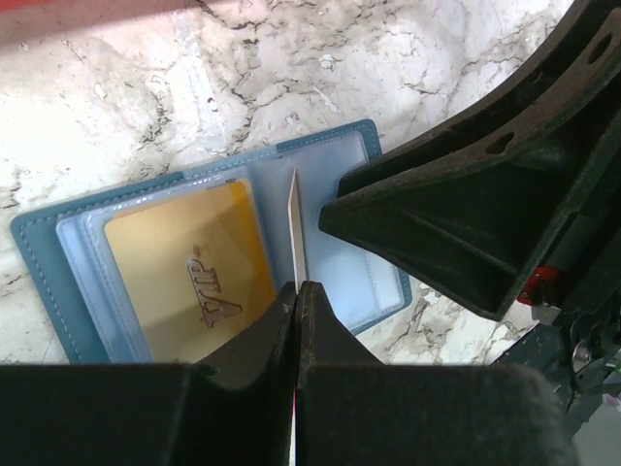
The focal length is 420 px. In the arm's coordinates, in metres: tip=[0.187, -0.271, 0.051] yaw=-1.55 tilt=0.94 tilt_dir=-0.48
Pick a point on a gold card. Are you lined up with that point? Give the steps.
Gold card: at (187, 242)
Spot straight below the gripper: (255, 275)
Error right in the picture ≈ -0.029 m
Error up in the picture ≈ 0.016 m
Picture right, in the arm's axes = (cos(yaw), sin(yaw)) = (cos(-1.55), sin(-1.55)) = (0.021, -1.000)
Picture up, in the arm's axes = (-sin(yaw), cos(yaw)) = (1.000, 0.021)
Move = error right × picture right + error up × picture up = -0.029 × (0.021, -1.000) + 0.016 × (1.000, 0.021) = (0.015, 0.029) m
Goal = tip + move = (0.187, -0.271) + (0.015, 0.029) = (0.202, -0.242) m
Length of the move = √(0.015² + 0.029²) = 0.033 m
Lined up (within 0.02 m)? 0.033 ≥ 0.02, so no
